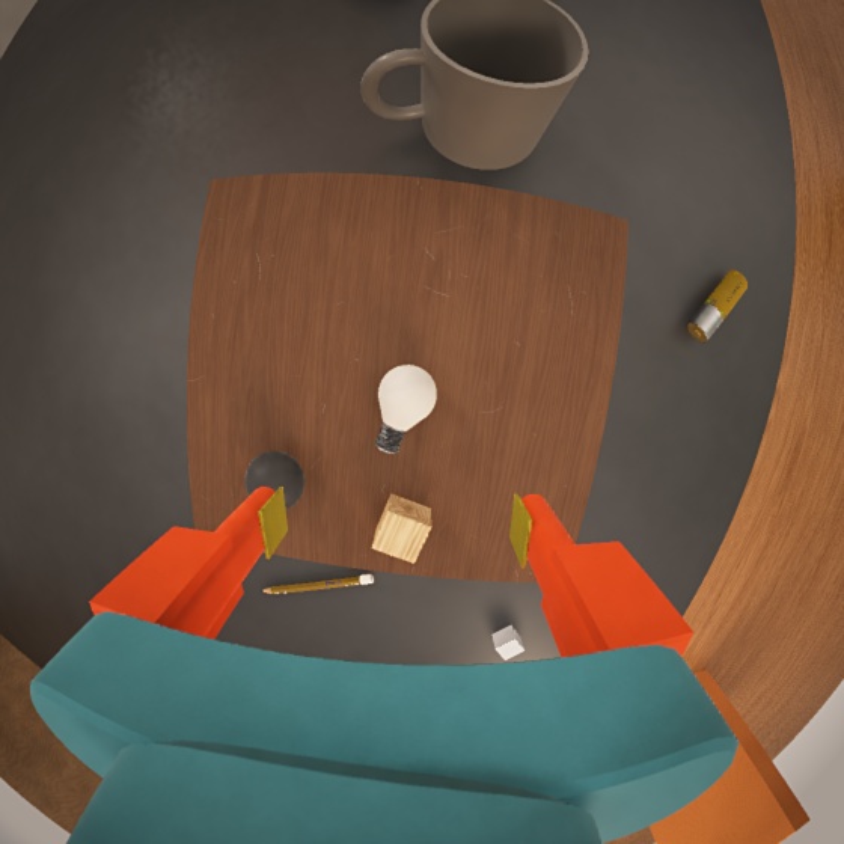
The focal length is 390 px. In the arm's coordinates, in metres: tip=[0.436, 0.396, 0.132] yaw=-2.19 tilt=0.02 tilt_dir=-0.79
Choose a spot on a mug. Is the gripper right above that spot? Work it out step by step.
Mug: at (475, 103)
Going straight down, the gripper lands at: (407, 440)
Gap right in the image ≈ 0.033 m
Gap up in the image ≈ 0.198 m
Image right, in the arm's axes = (cos(yaw), sin(yaw)) = (cos(-2.19), sin(-2.19)) = (-0.580, -0.814)
Image up, in the arm's axes = (-sin(yaw), cos(yaw)) = (0.814, -0.580)
Move = gap right × image right + gap up × image up = 0.033 × (-0.580, -0.814) + 0.198 × (0.814, -0.580) = (0.142, -0.142) m
Goal = tip + move = (0.436, 0.396) + (0.142, -0.142) = (0.578, 0.254) m
Distance to move = √(0.142² + (-0.142)²) = 0.201 m
Lined up (within 0.02 m)? 0.201 ≥ 0.02, so no
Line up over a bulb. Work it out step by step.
Bulb: at (403, 404)
Going straight down, the gripper lands at: (407, 440)
Gap right in the image ≈ -0.002 m
Gap up in the image ≈ 0.032 m
Image right, in the arm's axes = (cos(yaw), sin(yaw)) = (cos(-2.19), sin(-2.19)) = (-0.580, -0.814)
Image up, in the arm's axes = (-sin(yaw), cos(yaw)) = (0.814, -0.580)
Move = gap right × image right + gap up × image up = -0.002 × (-0.580, -0.814) + 0.032 × (0.814, -0.580) = (0.027, -0.017) m
Goal = tip + move = (0.436, 0.396) + (0.027, -0.017) = (0.463, 0.379) m
Distance to move = √(0.027² + (-0.017)²) = 0.032 m
Lined up before the move (within 0.02 m)? 0.032 ≥ 0.02, so no
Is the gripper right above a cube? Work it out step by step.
Cube: at (403, 528)
Going straight down, the gripper lands at: (407, 440)
Gap right in the image ≈ -0.001 m
Gap up in the image ≈ -0.051 m
Image right, in the arm's axes = (cos(yaw), sin(yaw)) = (cos(-2.19), sin(-2.19)) = (-0.580, -0.814)
Image up, in the arm's axes = (-sin(yaw), cos(yaw)) = (0.814, -0.580)
Move = gap right × image right + gap up × image up = -0.001 × (-0.580, -0.814) + (-0.051) × (0.814, -0.580) = (-0.041, 0.030) m
Goal = tip + move = (0.436, 0.396) + (-0.041, 0.030) = (0.395, 0.426) m
Distance to move = √((-0.041)² + 0.030²) = 0.051 m
Lined up (within 0.02 m)? 0.051 ≥ 0.02, so no
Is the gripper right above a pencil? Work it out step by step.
Pencil: at (320, 585)
Going straight down, the gripper lands at: (407, 440)
Gap right in the image ≈ -0.070 m
Gap up in the image ≈ -0.122 m
Image right, in the arm's axes = (cos(yaw), sin(yaw)) = (cos(-2.19), sin(-2.19)) = (-0.580, -0.814)
Image up, in the arm's axes = (-sin(yaw), cos(yaw)) = (0.814, -0.580)
Move = gap right × image right + gap up × image up = -0.070 × (-0.580, -0.814) + (-0.122) × (0.814, -0.580) = (-0.059, 0.128) m
Goal = tip + move = (0.436, 0.396) + (-0.059, 0.128) = (0.377, 0.524) m
Distance to move = √((-0.059)² + 0.128²) = 0.141 m
Lined up (within 0.02 m)? 0.141 ≥ 0.02, so no
